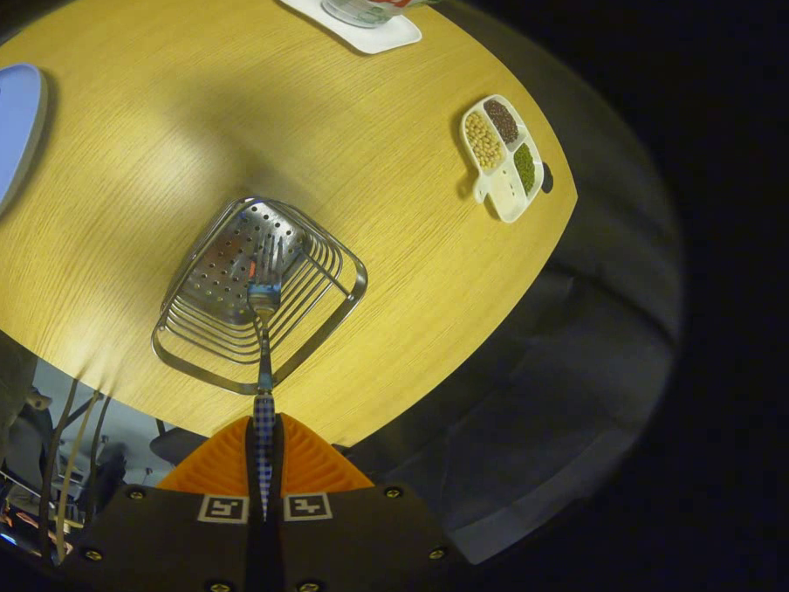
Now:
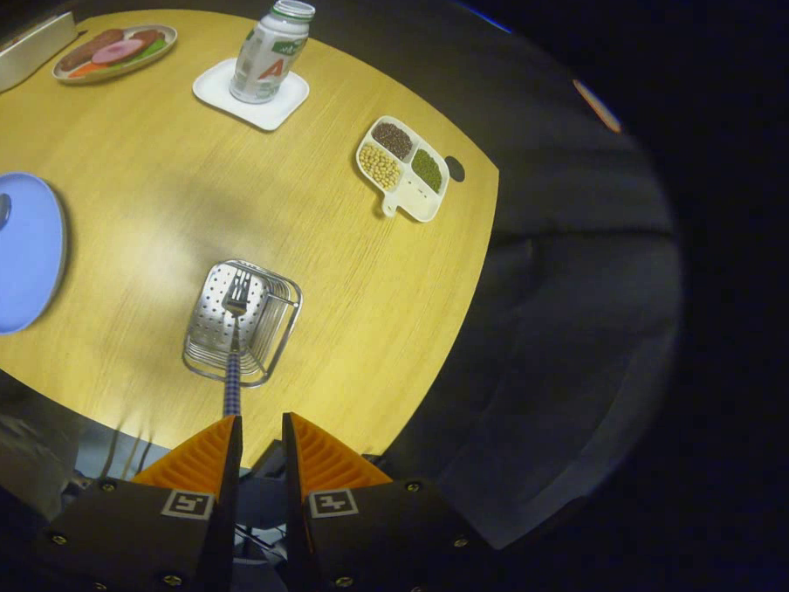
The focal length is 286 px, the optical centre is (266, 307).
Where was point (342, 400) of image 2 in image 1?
[334, 390]
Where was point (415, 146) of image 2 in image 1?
[521, 138]
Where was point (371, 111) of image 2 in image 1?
[483, 84]
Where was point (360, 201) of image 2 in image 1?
[447, 169]
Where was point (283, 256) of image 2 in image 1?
[335, 204]
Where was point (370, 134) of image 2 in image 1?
[482, 104]
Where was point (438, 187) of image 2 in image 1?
[529, 189]
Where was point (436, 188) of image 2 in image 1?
[527, 190]
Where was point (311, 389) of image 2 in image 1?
[310, 373]
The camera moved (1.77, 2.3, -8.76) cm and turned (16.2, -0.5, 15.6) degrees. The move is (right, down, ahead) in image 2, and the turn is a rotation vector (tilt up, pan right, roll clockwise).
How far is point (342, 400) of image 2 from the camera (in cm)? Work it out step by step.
Match in image 1: (334, 390)
Lens distortion: too large to triangulate
Estimated depth ≈ 36.4 cm
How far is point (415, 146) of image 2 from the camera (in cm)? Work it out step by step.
Match in image 1: (521, 138)
Lens distortion: too large to triangulate
Estimated depth ≈ 32.7 cm
